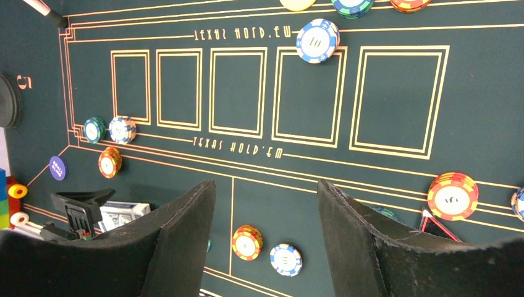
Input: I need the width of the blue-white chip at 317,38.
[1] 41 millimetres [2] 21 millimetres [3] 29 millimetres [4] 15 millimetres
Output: [1] 41 millimetres
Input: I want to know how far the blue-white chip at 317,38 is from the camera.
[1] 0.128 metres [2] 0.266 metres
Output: [2] 0.266 metres
